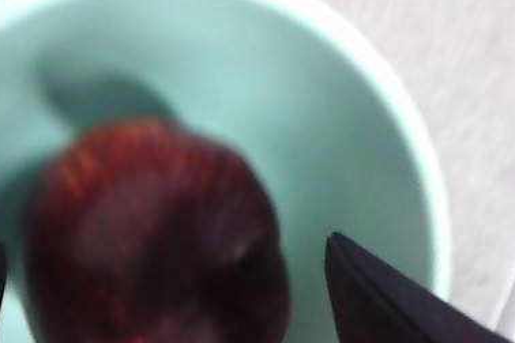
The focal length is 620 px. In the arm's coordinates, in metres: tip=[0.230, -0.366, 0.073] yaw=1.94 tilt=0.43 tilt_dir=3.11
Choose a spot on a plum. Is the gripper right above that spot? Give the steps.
Plum: at (157, 283)
Spot straight below the gripper: (173, 254)
Error right in the picture ≈ -0.007 m
Error up in the picture ≈ -0.001 m
Picture right, in the arm's axes = (cos(yaw), sin(yaw)) = (cos(1.94), sin(1.94)) = (-0.361, 0.933)
Picture up, in the arm's axes = (-sin(yaw), cos(yaw)) = (-0.933, -0.361)
Move = error right * picture right + error up * picture up = -0.007 * (-0.361, 0.933) + (-0.001) * (-0.933, -0.361) = (0.003, -0.006) m
Target = tip + move = (0.230, -0.366) + (0.003, -0.006) = (0.233, -0.372) m
Distance to move = sqrt(0.003^2 + (-0.006)^2) = 0.007 m
Lined up (within 0.02 m)? 0.007 < 0.02, so yes
